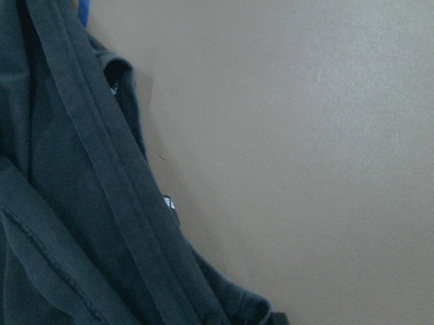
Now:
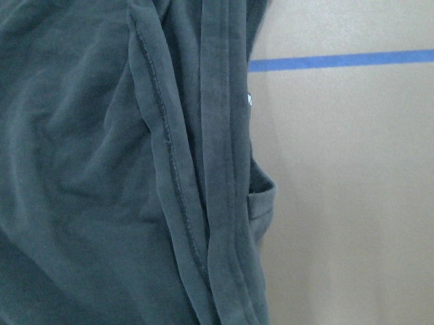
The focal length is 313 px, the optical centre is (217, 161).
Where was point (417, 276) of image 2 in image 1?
out of view
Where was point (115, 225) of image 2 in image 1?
out of view
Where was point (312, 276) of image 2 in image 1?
out of view
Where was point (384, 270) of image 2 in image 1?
out of view
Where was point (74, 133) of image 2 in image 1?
out of view
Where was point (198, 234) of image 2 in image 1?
out of view
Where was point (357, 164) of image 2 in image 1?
out of view
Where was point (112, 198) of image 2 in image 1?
out of view
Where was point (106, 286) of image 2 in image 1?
out of view
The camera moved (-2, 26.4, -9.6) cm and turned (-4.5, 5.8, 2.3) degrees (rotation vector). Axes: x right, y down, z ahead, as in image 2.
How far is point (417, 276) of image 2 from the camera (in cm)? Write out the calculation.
Same point in image 1: out of view, so can't triangulate
Depth by eye ≈ 21.2 cm
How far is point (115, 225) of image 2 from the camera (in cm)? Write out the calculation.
Same point in image 1: out of view, so can't triangulate
Depth by eye ≈ 23.2 cm
